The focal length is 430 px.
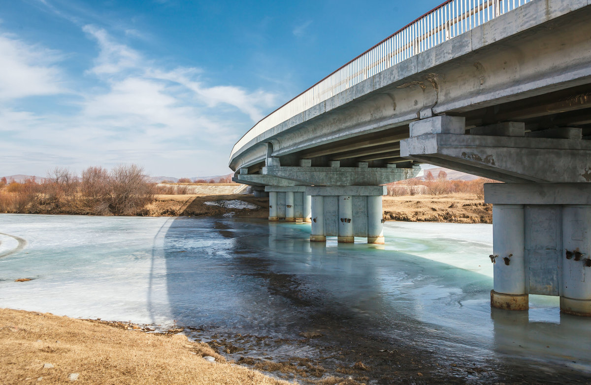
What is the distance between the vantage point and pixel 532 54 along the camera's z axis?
7.57 m

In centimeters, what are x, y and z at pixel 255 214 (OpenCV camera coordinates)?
(-458, 253, 4953)

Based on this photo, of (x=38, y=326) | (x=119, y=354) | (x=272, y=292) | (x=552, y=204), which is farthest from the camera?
(x=272, y=292)

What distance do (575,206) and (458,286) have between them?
4664mm

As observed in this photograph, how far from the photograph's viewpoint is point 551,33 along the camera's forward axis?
709 cm

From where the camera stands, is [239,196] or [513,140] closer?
[513,140]

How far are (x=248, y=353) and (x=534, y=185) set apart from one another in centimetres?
742

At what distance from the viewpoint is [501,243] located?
10336 mm

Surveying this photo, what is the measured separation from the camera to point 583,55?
6.64 meters

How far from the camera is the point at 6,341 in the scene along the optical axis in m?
5.59

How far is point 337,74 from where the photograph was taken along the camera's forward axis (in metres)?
15.4

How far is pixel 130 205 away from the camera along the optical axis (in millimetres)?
53719

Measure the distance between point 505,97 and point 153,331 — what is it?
26.6ft

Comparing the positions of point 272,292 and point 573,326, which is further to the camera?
point 272,292

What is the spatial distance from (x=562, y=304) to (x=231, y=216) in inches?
1594

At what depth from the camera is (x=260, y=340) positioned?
8.20 meters

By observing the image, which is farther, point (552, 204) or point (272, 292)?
point (272, 292)

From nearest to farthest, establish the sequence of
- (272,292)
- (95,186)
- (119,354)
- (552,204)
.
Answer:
(119,354)
(552,204)
(272,292)
(95,186)

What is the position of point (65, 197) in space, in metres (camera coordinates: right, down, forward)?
(-29.74, 0.70, 56.12)

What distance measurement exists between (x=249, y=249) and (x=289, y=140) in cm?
597

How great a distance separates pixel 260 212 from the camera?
50.5 metres

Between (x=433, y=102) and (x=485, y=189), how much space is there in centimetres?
251

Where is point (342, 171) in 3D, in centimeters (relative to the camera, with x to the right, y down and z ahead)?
(256, -117, 2394)
